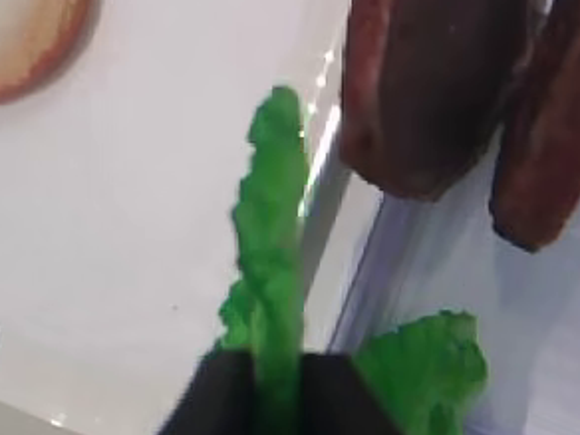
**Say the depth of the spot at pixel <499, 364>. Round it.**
Roughly 31 cm from the viewpoint.

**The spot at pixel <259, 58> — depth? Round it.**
I'd estimate 30 cm.

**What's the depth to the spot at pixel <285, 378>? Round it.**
Approximately 12 cm.

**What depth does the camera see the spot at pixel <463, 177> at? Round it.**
It's about 30 cm away.

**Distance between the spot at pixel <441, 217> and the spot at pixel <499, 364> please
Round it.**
About 5 cm.

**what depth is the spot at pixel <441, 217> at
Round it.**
Looks like 30 cm.

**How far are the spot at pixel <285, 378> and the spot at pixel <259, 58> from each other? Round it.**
They're about 20 cm apart.

